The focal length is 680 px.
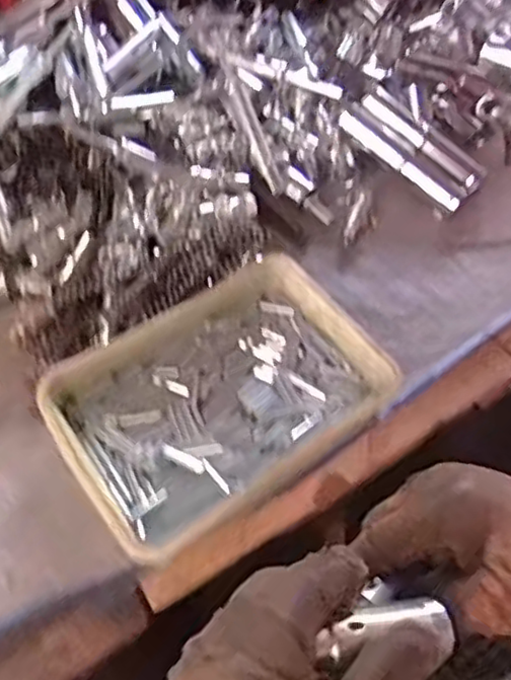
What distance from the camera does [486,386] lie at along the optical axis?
499 millimetres

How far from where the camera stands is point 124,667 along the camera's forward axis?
46.2 cm

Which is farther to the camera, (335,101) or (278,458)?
(335,101)

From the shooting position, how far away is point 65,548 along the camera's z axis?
0.41 metres

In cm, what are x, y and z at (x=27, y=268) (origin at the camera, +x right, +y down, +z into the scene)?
(-17.2, -5.5, 51.1)

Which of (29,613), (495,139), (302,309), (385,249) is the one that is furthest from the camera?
(495,139)

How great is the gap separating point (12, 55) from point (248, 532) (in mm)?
409

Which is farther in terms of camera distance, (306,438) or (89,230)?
(89,230)

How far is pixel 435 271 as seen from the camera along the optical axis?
554mm

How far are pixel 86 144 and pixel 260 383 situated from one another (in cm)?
25.0

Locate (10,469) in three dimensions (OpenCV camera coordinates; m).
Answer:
(-0.154, 0.081, 0.436)

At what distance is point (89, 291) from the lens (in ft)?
1.60

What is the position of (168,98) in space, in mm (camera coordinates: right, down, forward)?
(-77, -214, 587)

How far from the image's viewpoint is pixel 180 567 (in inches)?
15.92

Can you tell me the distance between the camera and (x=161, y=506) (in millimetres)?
414

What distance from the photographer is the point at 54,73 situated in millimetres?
532

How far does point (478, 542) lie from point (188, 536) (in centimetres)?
16.3

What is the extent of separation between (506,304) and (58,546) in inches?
14.38

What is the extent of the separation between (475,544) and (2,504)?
10.69 inches

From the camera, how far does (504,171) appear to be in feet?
2.08

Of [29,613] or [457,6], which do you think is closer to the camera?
[29,613]

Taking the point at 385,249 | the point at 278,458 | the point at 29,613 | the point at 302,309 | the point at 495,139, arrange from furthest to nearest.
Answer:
the point at 495,139
the point at 385,249
the point at 302,309
the point at 278,458
the point at 29,613

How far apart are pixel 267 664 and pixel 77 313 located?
30.3cm
